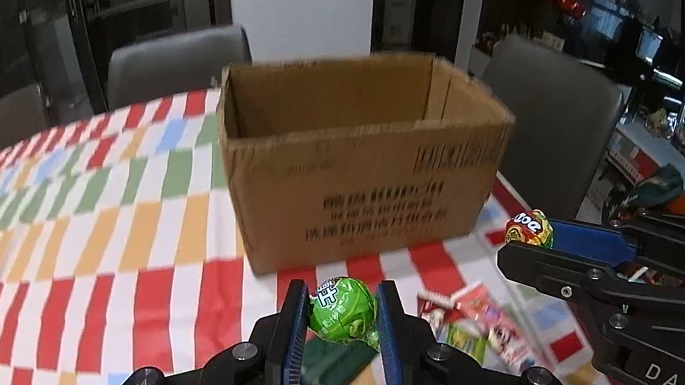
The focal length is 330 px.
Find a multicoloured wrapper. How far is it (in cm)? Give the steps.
Position in the image: (344, 305)
Opposite edges: (344, 343), (346, 276)
Size in the image = √((346 - 344)² + (343 - 276)²) = 67 px
Physical size ≈ 2.3 cm
Distance from the camera = focal length · physical size / size in the image = 330 · 2.3 / 67 = 11.3 cm
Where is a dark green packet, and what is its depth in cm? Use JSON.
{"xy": [332, 366], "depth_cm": 22.9}
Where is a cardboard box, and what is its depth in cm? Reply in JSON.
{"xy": [352, 157], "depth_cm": 22.1}
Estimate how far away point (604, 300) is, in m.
0.082
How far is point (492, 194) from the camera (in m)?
0.390
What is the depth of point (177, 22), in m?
1.260
